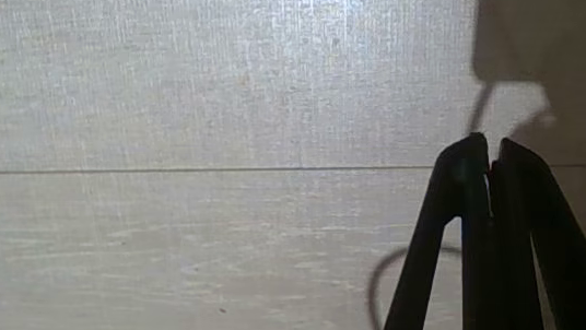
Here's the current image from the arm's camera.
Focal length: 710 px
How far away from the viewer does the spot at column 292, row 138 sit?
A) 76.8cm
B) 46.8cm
B)
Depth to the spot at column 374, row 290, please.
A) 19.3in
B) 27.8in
A)
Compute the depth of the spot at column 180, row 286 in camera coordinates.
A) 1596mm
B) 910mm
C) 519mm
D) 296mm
C)
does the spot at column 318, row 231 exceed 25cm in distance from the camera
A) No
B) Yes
B)
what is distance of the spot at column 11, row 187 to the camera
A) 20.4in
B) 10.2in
A)
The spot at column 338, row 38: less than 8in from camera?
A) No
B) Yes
A)
